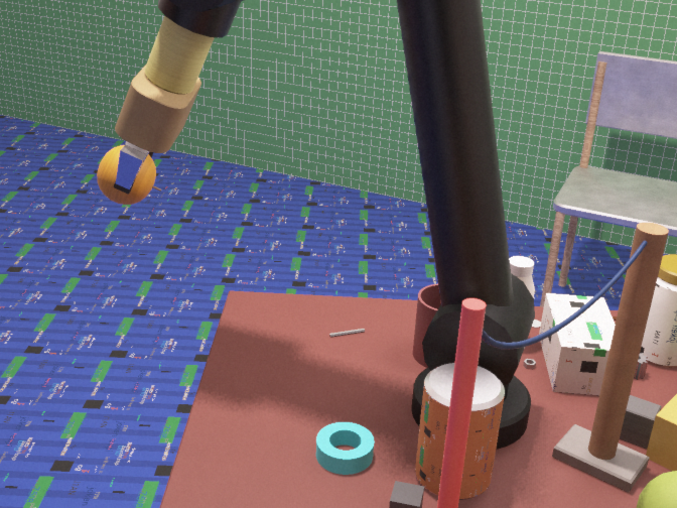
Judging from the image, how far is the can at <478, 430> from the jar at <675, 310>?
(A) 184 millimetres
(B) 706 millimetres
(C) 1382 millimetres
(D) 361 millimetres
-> D
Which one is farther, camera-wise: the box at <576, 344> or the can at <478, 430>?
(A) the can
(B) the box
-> B
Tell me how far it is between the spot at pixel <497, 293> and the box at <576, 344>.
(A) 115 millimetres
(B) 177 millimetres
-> B
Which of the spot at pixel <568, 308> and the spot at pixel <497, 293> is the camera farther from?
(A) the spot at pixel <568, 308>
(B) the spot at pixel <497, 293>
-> A
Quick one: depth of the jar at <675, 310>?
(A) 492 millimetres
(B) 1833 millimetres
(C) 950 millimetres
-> C
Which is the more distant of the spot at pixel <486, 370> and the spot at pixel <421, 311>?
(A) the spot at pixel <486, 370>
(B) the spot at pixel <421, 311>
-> B
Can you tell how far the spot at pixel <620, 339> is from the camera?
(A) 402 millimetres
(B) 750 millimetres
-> B
